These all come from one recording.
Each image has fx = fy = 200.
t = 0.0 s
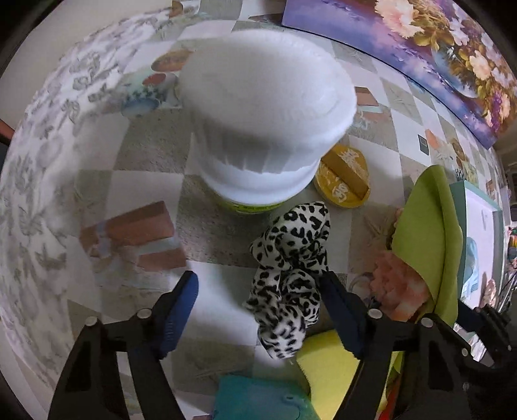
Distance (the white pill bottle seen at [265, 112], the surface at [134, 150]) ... 0.14 meters
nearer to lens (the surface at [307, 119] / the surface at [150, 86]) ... The surface at [307, 119]
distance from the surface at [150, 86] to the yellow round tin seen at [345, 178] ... 0.20 meters
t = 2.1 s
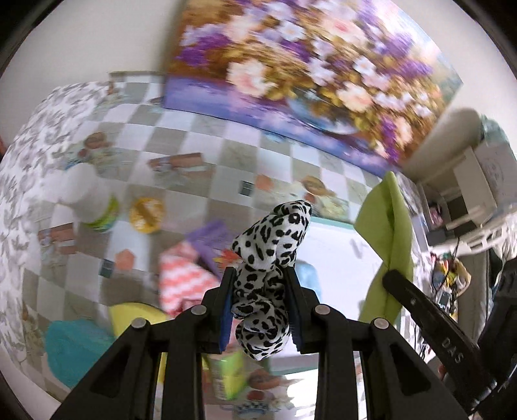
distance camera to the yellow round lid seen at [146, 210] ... 0.24 meters
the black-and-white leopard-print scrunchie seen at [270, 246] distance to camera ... 0.11 meters
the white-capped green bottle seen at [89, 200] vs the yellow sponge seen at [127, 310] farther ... The white-capped green bottle
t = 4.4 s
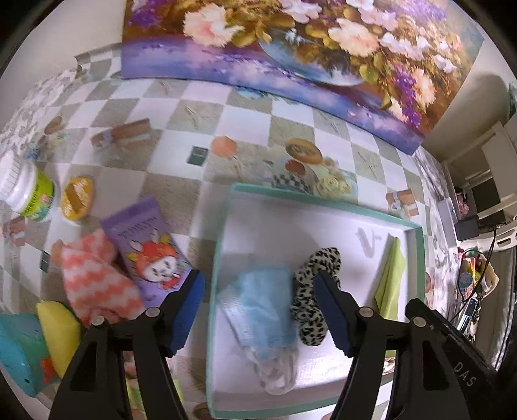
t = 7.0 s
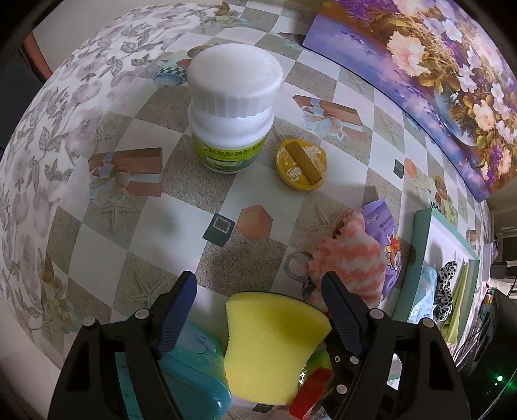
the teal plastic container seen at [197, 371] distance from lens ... 0.08 meters
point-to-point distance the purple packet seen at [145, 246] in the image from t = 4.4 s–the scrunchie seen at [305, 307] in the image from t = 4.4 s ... 0.14 meters
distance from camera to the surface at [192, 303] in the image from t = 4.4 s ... 0.09 meters
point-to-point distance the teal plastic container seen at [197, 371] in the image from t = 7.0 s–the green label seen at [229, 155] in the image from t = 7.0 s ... 0.13 meters
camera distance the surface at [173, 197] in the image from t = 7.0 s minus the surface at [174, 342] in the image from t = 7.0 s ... 0.09 meters
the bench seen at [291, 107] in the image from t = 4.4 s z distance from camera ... 0.27 meters
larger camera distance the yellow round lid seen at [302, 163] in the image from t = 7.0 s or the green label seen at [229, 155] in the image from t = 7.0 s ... The yellow round lid
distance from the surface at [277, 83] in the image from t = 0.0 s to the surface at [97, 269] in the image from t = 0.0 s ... 0.18 meters
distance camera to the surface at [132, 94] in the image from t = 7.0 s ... 0.17 meters
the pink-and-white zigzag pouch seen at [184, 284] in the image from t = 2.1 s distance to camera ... 0.19 meters
